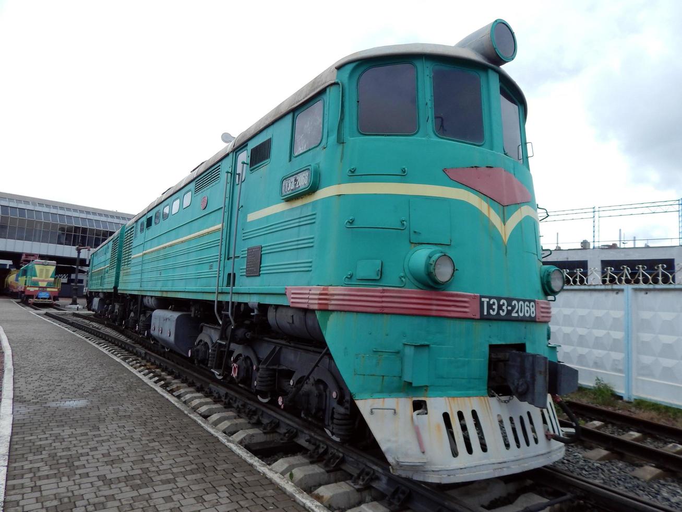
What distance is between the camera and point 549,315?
503 cm

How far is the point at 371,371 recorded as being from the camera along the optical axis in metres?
4.03

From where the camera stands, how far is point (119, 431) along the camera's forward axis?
5641mm

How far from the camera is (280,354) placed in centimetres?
561

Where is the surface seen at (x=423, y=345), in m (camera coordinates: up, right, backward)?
(-0.80, 0.73, -4.00)

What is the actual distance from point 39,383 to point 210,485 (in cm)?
569

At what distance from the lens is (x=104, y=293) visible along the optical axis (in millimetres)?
20016

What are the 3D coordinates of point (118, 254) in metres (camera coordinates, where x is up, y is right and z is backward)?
(0.07, -8.22, -16.59)

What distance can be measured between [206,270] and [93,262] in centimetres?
2121

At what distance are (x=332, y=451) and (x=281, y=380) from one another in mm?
1256

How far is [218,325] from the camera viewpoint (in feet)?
24.5

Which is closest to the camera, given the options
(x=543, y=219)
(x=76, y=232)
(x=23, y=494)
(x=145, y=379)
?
(x=23, y=494)

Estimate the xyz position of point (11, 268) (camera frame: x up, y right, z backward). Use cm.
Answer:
(-177, -4749, -6488)

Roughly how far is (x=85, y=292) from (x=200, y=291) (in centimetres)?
2568

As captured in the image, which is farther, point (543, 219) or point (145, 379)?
point (145, 379)

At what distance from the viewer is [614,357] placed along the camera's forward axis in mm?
8773

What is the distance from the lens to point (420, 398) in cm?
395

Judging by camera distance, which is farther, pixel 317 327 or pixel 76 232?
pixel 76 232

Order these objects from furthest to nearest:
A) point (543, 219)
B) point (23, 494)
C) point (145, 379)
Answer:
point (145, 379)
point (543, 219)
point (23, 494)

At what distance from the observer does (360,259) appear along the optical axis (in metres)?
4.22

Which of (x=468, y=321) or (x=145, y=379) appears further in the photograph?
(x=145, y=379)

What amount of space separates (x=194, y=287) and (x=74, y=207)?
2597 inches

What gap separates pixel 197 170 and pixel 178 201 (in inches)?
57.6
